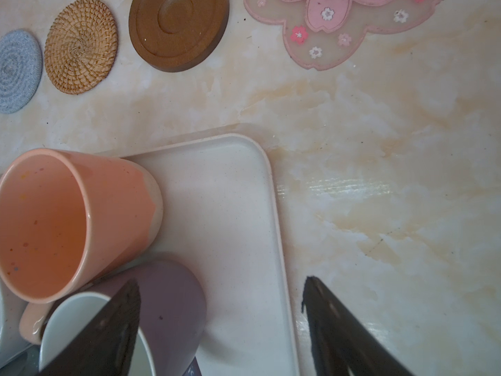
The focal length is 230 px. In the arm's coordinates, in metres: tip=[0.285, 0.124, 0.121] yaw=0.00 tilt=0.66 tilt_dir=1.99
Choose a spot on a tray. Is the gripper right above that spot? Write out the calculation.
Tray: pixel (219, 233)
Spot straight below the gripper: (257, 243)
Error right in the image ≈ -0.034 m
Error up in the image ≈ 0.006 m
Image right, in the arm's axes = (cos(yaw), sin(yaw)) = (cos(0.00), sin(0.00)) = (1.000, 0.000)
Image up, in the arm's axes = (-sin(yaw), cos(yaw)) = (0.000, 1.000)
Move = error right × image right + error up × image up = -0.034 × (1.000, 0.000) + 0.006 × (0.000, 1.000) = (-0.034, 0.006) m
Target = tip + move = (0.285, 0.124) + (-0.034, 0.006) = (0.251, 0.130) m
Distance to move = √((-0.034)² + 0.006²) = 0.035 m
Lined up (within 0.02 m)? 0.035 ≥ 0.02, so no
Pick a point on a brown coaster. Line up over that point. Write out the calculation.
Brown coaster: pixel (180, 8)
Spot straight below the gripper: (257, 243)
Error right in the image ≈ -0.074 m
Error up in the image ≈ 0.211 m
Image right, in the arm's axes = (cos(yaw), sin(yaw)) = (cos(0.00), sin(0.00)) = (1.000, 0.000)
Image up, in the arm's axes = (-sin(yaw), cos(yaw)) = (0.000, 1.000)
Move = error right × image right + error up × image up = -0.074 × (1.000, 0.000) + 0.211 × (0.000, 1.000) = (-0.074, 0.211) m
Target = tip + move = (0.285, 0.124) + (-0.074, 0.211) = (0.211, 0.335) m
Distance to move = √((-0.074)² + 0.211²) = 0.224 m
Lined up before moving (within 0.02 m)? 0.224 ≥ 0.02, so no
